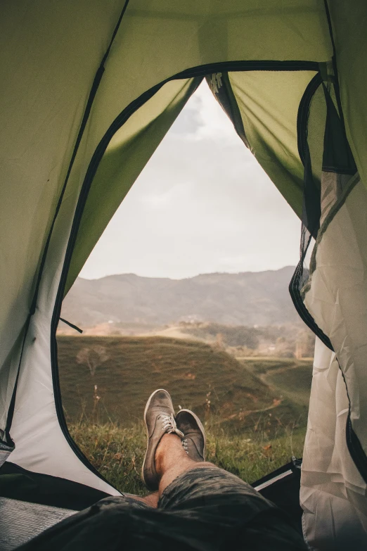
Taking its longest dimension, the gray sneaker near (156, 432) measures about 0.9 feet.
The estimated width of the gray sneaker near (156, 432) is 0.3 feet.
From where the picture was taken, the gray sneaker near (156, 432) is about 4.2 feet away.
